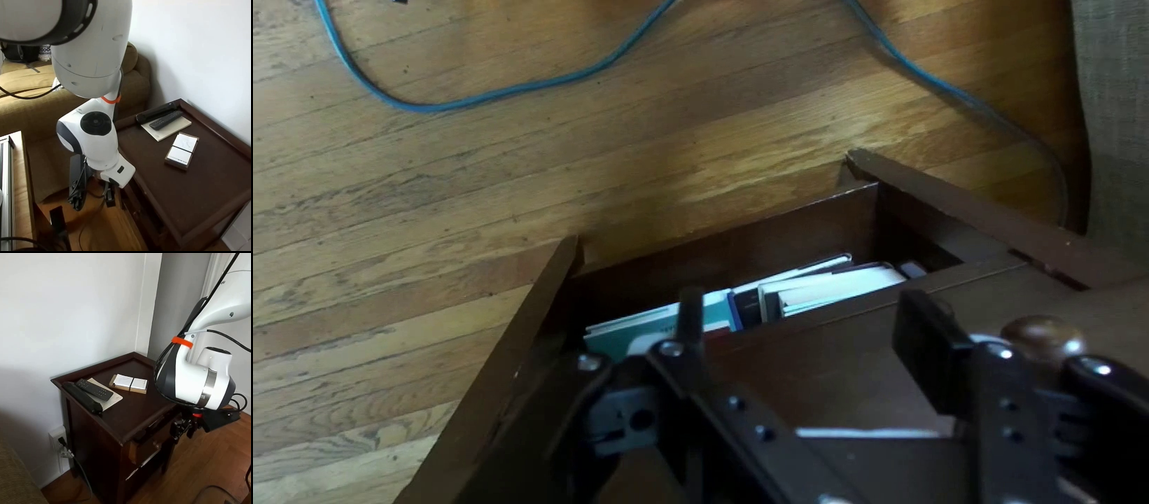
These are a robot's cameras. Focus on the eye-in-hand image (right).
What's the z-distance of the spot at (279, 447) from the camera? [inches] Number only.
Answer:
34.1
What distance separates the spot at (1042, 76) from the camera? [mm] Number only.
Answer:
732
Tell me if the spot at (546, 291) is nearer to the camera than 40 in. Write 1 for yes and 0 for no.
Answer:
1
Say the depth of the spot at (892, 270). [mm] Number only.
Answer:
564
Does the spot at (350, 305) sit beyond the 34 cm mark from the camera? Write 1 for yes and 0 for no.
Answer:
1
